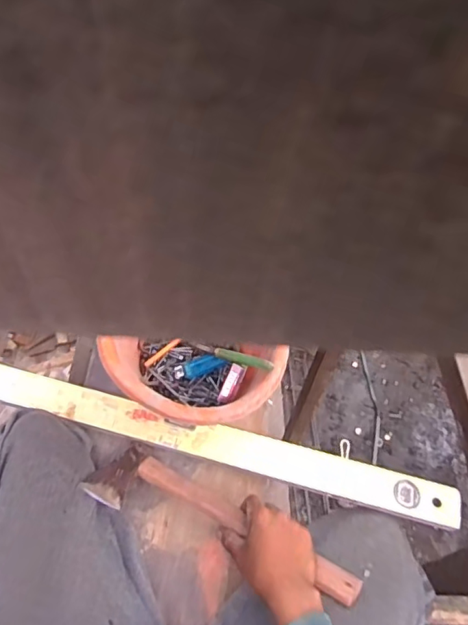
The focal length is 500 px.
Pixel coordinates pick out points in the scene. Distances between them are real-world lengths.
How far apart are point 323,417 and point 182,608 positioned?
2.237 metres

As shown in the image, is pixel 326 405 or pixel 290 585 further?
pixel 326 405

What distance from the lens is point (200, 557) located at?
27.36 inches

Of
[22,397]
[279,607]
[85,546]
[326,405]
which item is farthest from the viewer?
[326,405]

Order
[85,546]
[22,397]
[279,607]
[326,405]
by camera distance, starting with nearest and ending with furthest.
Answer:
[279,607], [85,546], [22,397], [326,405]

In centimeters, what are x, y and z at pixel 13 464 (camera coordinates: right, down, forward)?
(-25.9, 17.2, 62.5)

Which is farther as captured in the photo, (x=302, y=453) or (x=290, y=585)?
(x=302, y=453)

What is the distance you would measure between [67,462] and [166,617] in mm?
214

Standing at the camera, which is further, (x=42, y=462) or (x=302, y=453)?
(x=302, y=453)

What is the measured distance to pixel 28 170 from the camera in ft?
0.351

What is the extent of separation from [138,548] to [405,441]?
2345mm

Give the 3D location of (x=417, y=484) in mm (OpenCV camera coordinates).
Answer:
(251, 226, 729)

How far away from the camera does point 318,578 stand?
0.612m

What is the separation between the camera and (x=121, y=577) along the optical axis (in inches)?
25.27

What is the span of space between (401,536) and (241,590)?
218 mm

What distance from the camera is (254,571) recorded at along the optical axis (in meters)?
0.593

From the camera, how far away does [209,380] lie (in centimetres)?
76.5

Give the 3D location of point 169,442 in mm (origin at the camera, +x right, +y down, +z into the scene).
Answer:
(-90, 175, 739)

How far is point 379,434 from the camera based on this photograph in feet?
9.183

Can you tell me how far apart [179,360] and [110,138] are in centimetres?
67.0

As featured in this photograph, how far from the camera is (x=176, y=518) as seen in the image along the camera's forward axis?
715mm

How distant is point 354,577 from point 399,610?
79mm

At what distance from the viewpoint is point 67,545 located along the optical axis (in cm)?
60.2
